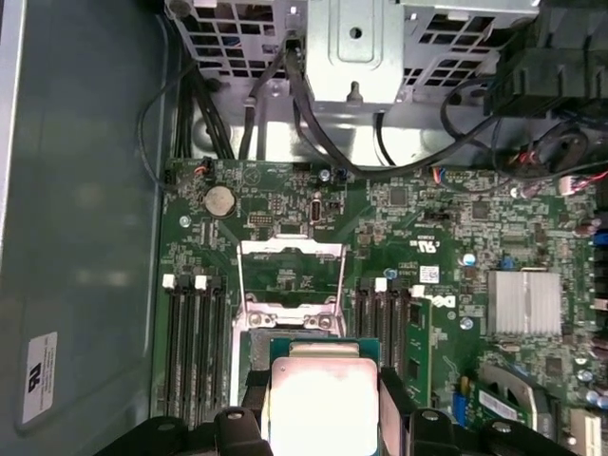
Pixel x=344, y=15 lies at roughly 19 cm from the camera.
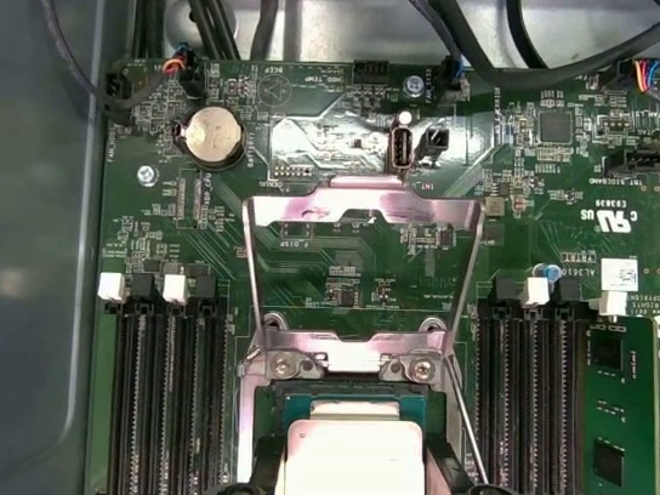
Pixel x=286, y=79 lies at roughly 18 cm from the camera.
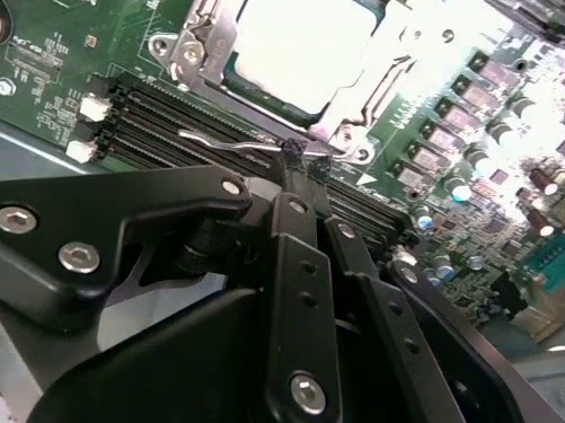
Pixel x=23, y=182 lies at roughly 8 cm from the camera.
